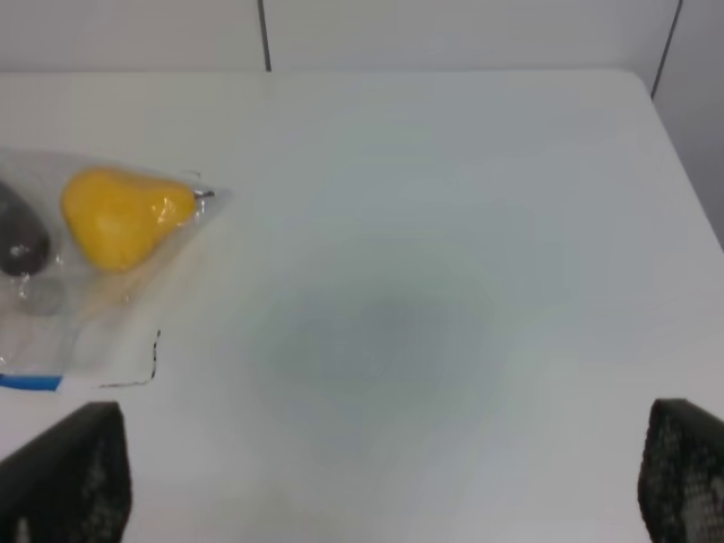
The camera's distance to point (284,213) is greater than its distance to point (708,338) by 10.4 centimeters.
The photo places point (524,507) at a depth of 38.5 centimeters.
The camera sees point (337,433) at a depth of 42.1 centimeters.
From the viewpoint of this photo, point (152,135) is 64.8 centimeters away.
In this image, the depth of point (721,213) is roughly 82.1 centimeters.
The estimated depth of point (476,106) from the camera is 65.7 centimeters.
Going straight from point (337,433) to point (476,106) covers 37.3 centimeters.
